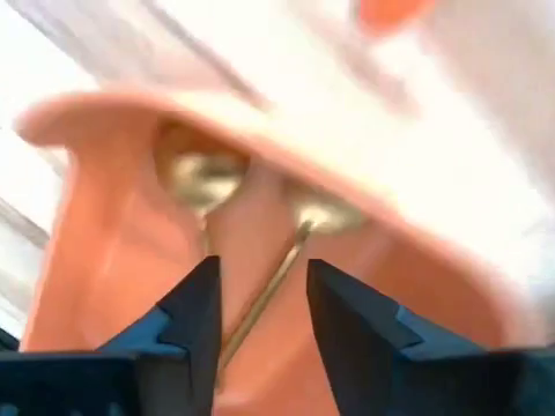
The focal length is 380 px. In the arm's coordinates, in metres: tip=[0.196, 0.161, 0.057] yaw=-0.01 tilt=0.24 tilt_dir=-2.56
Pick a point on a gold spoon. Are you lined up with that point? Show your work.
Gold spoon: pixel (325, 215)
Where the gripper would land: (291, 180)
Gap right in the image ≈ 0.017 m
Gap up in the image ≈ -0.017 m
Image right, in the arm's axes = (cos(yaw), sin(yaw)) = (cos(-0.01), sin(-0.01)) = (1.000, -0.010)
Image up, in the arm's axes = (-sin(yaw), cos(yaw)) = (0.010, 1.000)
Move = gap right × image right + gap up × image up = 0.017 × (1.000, -0.010) + (-0.017) × (0.010, 1.000) = (0.017, -0.017) m
Goal = tip + move = (0.196, 0.161) + (0.017, -0.017) = (0.213, 0.144) m
Distance to move = √(0.017² + (-0.017)²) = 0.024 m
Lined up (within 0.02 m)? 0.024 ≥ 0.02, so no
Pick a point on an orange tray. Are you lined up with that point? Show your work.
Orange tray: pixel (124, 250)
Where the gripper would land: (291, 180)
Gap right in the image ≈ -0.085 m
Gap up in the image ≈ -0.045 m
Image right, in the arm's axes = (cos(yaw), sin(yaw)) = (cos(-0.01), sin(-0.01)) = (1.000, -0.010)
Image up, in the arm's axes = (-sin(yaw), cos(yaw)) = (0.010, 1.000)
Move = gap right × image right + gap up × image up = -0.085 × (1.000, -0.010) + (-0.045) × (0.010, 1.000) = (-0.085, -0.044) m
Goal = tip + move = (0.196, 0.161) + (-0.085, -0.044) = (0.111, 0.117) m
Distance to move = √((-0.085)² + (-0.044)²) = 0.096 m
Lined up (within 0.02 m)? 0.096 ≥ 0.02, so no
